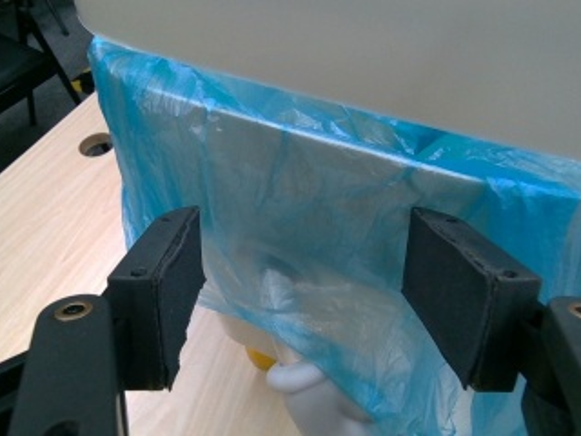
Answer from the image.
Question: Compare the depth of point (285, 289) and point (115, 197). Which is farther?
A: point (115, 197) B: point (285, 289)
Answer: A

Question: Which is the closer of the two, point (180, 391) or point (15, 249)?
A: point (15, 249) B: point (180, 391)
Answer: B

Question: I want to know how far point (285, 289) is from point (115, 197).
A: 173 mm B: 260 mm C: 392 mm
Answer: C

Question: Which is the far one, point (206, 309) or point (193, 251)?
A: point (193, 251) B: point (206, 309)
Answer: B

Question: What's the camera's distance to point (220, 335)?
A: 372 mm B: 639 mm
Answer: A

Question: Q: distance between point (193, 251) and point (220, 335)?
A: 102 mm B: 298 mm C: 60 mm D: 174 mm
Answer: B

